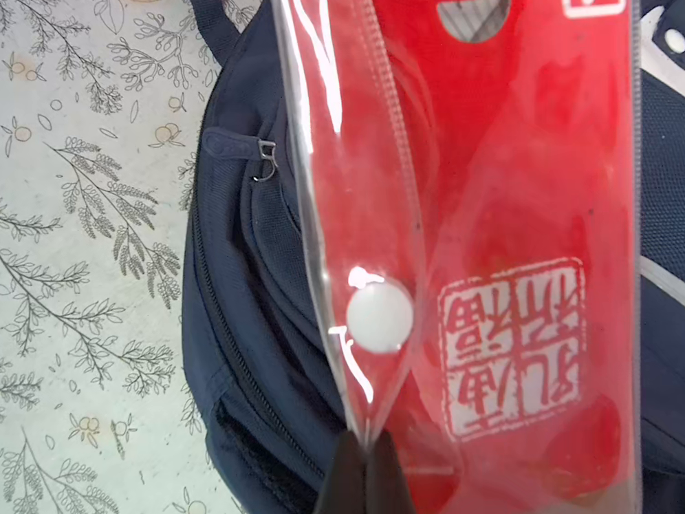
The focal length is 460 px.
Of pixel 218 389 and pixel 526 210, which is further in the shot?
pixel 218 389

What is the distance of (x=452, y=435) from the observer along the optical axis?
99 mm

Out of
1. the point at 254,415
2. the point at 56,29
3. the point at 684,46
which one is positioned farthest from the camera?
the point at 56,29

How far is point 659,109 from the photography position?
0.21m

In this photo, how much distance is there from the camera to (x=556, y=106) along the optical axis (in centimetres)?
9.0

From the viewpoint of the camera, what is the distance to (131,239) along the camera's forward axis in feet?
0.85

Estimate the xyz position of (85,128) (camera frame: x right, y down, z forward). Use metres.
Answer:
(-0.146, -0.070, 0.267)

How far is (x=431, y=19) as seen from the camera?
0.08 meters

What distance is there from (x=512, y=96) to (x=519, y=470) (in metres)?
0.08

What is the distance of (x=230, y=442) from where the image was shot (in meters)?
0.19

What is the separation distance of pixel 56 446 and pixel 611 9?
27.2cm

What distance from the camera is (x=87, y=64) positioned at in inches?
10.78

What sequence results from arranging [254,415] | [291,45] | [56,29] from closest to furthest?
[291,45], [254,415], [56,29]

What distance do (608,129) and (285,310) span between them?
127mm

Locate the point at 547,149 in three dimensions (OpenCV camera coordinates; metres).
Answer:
(0.042, -0.021, 0.091)

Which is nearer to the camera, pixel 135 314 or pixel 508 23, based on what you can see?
pixel 508 23

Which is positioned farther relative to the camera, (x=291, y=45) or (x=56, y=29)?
(x=56, y=29)

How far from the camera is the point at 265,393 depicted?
0.588 feet

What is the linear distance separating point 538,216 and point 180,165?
226 mm

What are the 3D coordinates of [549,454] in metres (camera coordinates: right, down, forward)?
(0.047, 0.041, 0.108)

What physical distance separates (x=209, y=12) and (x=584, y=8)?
0.851 ft

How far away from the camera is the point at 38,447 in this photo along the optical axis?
235 mm

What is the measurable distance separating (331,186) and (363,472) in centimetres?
4.7
